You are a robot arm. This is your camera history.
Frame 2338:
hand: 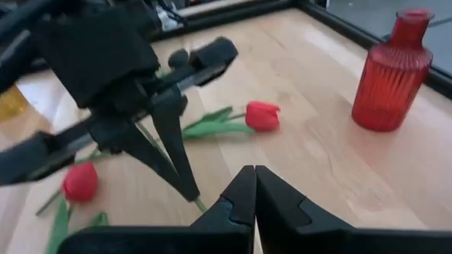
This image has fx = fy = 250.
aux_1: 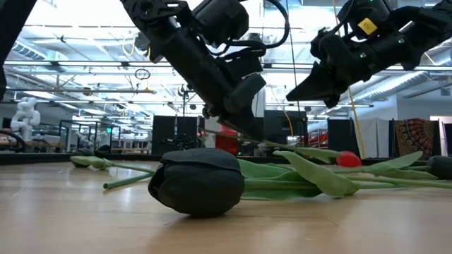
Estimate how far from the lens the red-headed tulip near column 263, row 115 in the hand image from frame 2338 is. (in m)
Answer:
Depth: 0.304 m.
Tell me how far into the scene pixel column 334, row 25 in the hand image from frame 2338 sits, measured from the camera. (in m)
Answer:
Roughly 0.492 m from the viewpoint.
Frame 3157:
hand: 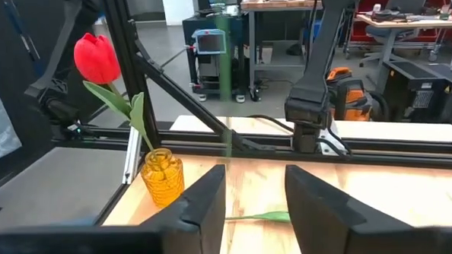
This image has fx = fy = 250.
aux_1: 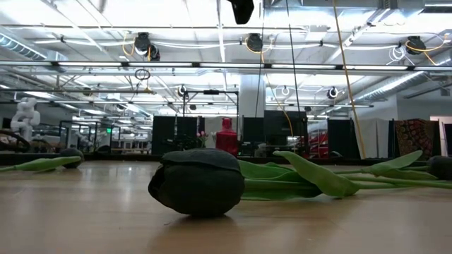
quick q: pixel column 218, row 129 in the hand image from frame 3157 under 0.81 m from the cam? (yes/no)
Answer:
yes
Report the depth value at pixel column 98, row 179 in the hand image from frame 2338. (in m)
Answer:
The depth is 0.297 m.
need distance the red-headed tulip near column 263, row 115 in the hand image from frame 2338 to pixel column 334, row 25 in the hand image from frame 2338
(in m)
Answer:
~0.318 m
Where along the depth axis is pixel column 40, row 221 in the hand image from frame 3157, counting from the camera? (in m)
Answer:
1.477 m.
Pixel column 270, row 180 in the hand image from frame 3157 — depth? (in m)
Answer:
It's roughly 0.493 m from the lens.
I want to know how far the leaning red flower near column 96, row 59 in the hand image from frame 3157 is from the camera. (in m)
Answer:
Around 0.227 m.
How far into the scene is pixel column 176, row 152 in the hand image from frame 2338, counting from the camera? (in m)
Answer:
It's roughly 0.188 m from the lens.
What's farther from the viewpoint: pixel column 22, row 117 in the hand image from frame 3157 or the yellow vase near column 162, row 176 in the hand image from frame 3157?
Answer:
That's pixel column 22, row 117 in the hand image from frame 3157.
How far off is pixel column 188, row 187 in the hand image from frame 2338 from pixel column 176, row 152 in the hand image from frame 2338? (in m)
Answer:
approx 0.029 m
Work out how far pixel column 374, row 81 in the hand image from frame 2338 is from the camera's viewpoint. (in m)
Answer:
0.256 m from the camera.
